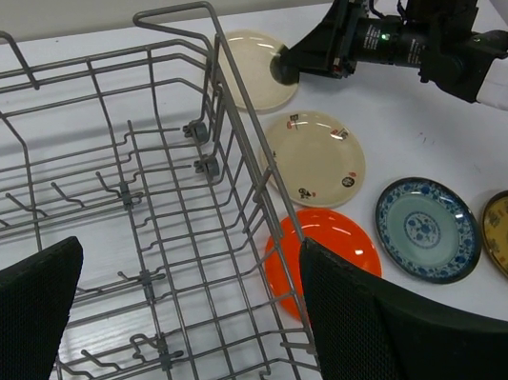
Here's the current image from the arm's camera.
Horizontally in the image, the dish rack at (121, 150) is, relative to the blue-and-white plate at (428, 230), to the left.
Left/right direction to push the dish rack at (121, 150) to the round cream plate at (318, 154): right.
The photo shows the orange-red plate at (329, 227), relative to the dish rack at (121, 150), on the right.
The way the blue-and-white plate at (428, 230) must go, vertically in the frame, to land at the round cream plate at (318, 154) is up.
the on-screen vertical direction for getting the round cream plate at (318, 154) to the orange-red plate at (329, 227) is down
